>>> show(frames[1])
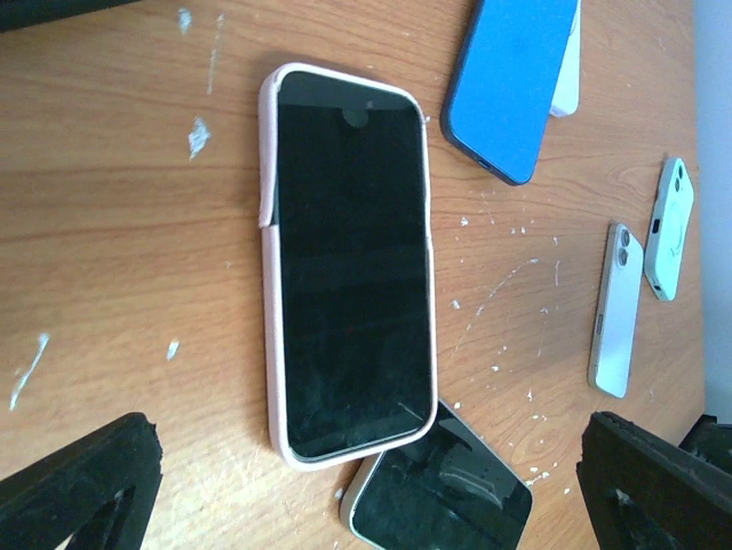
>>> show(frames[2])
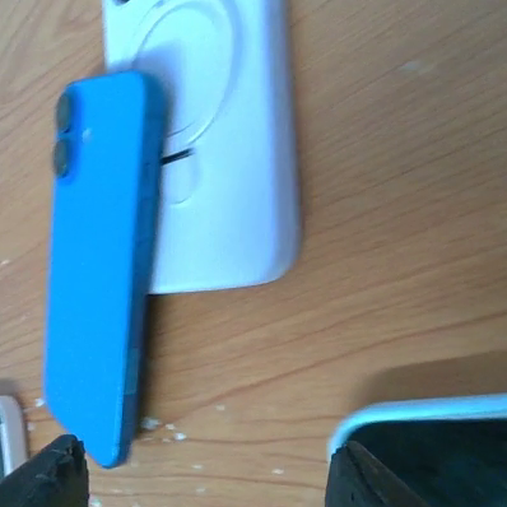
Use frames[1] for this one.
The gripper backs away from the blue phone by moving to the left.
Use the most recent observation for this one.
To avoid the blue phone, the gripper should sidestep right.
